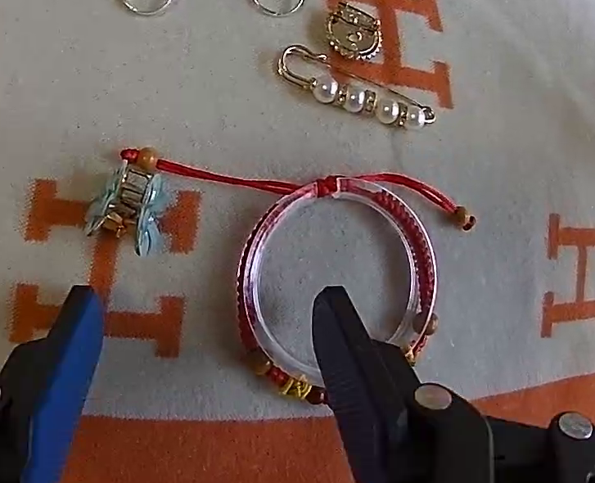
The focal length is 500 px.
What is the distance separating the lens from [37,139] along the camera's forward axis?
11.9cm

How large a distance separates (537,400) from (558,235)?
0.201ft

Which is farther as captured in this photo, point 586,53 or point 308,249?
point 586,53

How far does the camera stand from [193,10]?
135mm

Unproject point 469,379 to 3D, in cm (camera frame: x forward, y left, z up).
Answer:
(15.7, -5.8, -4.6)

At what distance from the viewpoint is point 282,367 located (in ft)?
0.434

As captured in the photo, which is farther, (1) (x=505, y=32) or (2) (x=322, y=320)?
(1) (x=505, y=32)

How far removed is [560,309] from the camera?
17.3 cm

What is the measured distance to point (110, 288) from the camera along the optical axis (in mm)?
124

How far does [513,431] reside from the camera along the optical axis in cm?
7.9

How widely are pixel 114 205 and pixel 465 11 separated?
142 millimetres

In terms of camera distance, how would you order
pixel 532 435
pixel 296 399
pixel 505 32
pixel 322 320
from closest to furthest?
pixel 532 435, pixel 322 320, pixel 296 399, pixel 505 32

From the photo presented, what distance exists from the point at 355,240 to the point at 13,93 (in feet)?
0.347

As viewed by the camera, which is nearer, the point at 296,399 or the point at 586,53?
the point at 296,399

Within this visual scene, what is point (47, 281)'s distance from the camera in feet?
0.390

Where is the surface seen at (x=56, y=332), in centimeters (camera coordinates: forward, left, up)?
(8.7, 4.5, -1.9)

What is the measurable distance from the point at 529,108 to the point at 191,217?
13.3cm

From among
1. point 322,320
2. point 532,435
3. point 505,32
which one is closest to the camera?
point 532,435

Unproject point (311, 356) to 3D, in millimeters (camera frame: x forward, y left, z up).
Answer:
(140, -5, -32)

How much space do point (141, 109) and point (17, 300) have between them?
62 mm

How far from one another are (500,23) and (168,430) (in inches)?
7.20

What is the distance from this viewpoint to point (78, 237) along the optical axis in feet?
0.400

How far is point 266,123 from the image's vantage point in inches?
5.51
